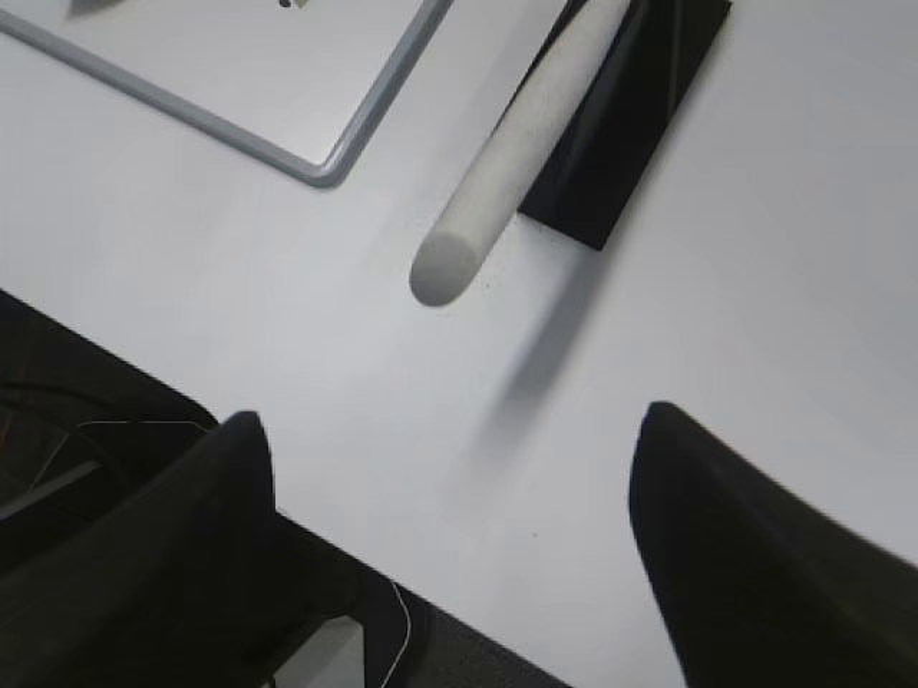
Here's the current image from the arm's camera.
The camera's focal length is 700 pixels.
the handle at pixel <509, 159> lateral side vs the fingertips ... right
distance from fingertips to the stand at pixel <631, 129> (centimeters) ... 26.5
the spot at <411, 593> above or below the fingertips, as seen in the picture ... below
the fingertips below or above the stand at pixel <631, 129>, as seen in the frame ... below
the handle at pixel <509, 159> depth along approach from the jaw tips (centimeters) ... 10.1
